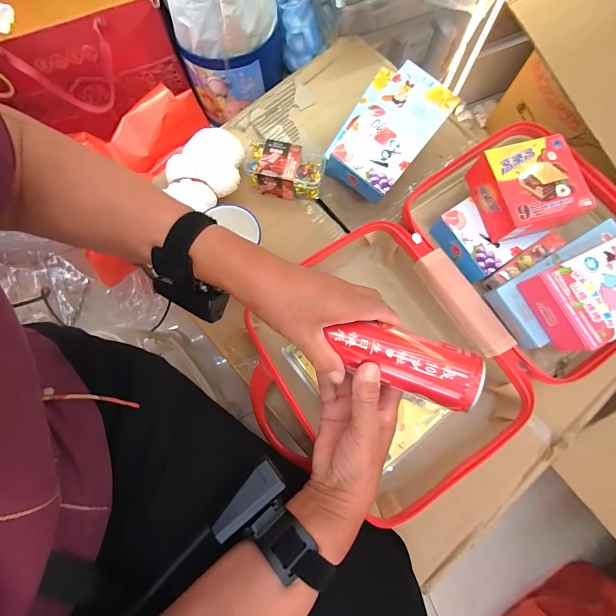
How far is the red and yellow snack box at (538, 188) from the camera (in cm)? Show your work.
Edges: (475, 204), (580, 169)
True size ≈ 13.5 cm
Size in pixels = √((580 - 475)² + (204 - 169)²) = 111 px
Focal length ≈ 330 px
Distance from the camera = focal length × true size / size in pixels = 330 × 13.5 / 111 = 40.1 cm
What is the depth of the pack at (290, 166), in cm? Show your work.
Edges: (245, 167), (325, 167)
True size ≈ 12.4 cm
Size in pixels = 325 - 245 = 80 px
Distance from the camera = focal length × true size / size in pixels = 330 × 12.4 / 80 = 51.1 cm
